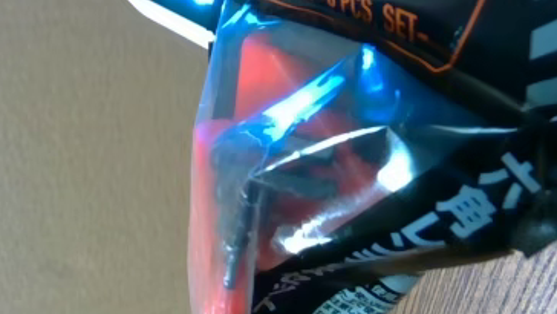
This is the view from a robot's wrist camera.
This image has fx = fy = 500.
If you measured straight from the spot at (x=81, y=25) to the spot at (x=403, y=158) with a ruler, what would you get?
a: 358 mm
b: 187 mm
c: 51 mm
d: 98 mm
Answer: b
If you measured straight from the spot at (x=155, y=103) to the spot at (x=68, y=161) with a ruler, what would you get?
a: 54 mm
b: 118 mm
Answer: a
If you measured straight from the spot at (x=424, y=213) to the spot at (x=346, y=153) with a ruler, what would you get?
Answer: 15 mm
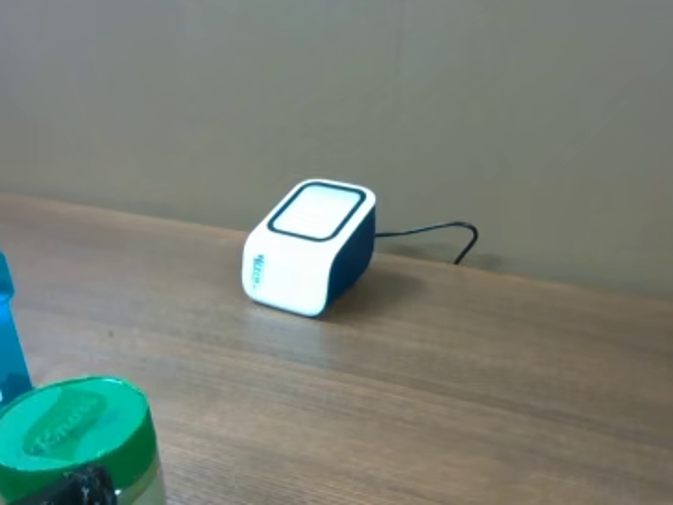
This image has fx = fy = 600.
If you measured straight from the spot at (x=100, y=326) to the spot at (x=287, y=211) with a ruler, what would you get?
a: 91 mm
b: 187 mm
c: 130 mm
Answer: b
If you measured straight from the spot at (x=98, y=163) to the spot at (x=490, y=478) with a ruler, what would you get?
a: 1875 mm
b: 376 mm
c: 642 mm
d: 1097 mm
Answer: c
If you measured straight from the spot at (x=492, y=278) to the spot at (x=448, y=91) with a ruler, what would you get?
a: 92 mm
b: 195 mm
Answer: b
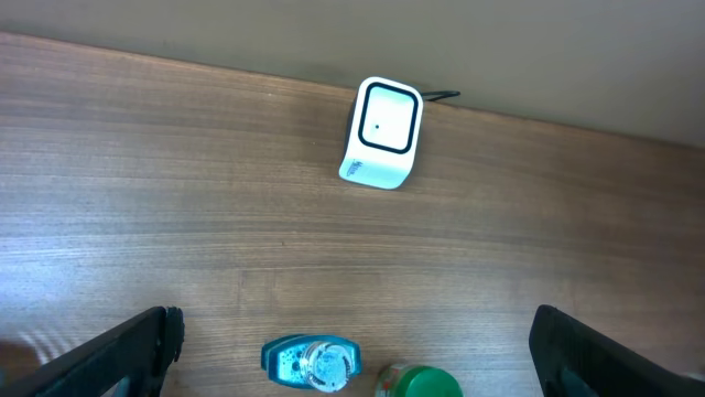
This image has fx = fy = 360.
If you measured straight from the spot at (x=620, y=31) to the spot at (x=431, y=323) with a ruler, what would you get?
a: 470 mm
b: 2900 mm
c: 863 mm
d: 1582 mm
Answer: a
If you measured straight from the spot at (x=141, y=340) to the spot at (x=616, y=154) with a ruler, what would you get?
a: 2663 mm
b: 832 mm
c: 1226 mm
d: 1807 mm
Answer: b
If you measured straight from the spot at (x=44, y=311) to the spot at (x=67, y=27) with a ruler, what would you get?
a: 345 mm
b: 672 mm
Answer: a
